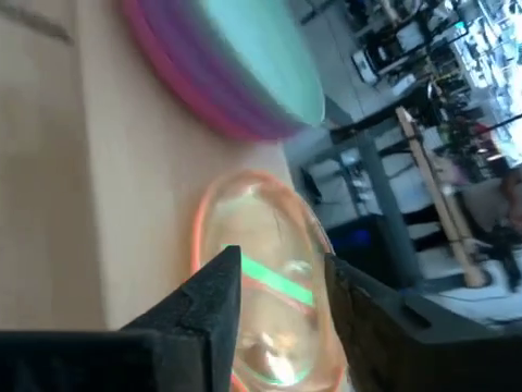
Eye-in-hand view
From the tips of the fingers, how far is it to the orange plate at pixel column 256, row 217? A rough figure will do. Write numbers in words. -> Twelve centimetres
